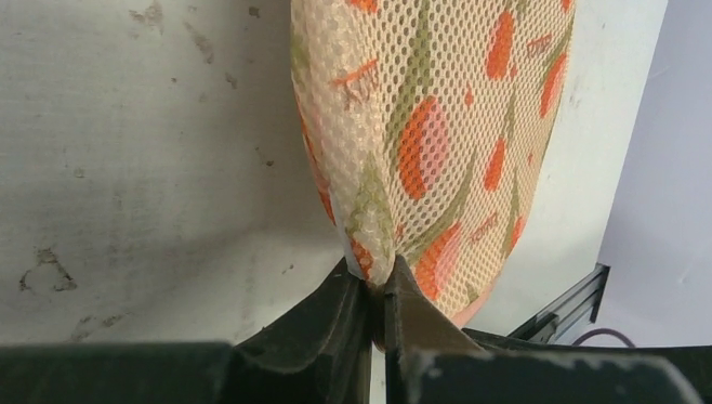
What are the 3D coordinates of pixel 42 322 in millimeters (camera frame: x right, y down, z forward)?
(-83, 32, 130)

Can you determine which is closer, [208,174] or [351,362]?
[351,362]

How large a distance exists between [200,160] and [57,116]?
0.040 metres

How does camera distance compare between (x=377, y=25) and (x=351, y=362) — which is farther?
(x=377, y=25)

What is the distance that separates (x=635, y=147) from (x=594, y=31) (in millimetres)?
305

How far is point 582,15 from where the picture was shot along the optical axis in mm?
344

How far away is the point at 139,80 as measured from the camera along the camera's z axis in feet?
0.431

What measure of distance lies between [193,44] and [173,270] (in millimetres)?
70

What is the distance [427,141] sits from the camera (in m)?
0.145

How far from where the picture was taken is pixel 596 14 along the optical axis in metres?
0.368

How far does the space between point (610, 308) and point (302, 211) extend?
636 mm

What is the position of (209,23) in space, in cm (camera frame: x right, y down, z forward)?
(-4.2, -5.2, 14.1)

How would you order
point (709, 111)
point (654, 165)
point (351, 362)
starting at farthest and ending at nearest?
point (654, 165) → point (709, 111) → point (351, 362)

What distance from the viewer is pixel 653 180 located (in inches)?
23.56

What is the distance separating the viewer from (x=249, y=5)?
14.8 centimetres

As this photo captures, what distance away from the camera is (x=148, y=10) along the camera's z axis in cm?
12.8

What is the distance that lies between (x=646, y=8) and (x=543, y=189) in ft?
0.831

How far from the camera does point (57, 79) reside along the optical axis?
11.8 cm

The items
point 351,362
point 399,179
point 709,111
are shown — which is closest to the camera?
point 351,362

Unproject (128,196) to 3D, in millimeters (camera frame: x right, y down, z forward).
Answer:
(-64, -1, 138)

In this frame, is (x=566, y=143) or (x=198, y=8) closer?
(x=198, y=8)

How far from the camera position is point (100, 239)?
0.135 m

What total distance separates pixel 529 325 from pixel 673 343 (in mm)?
314
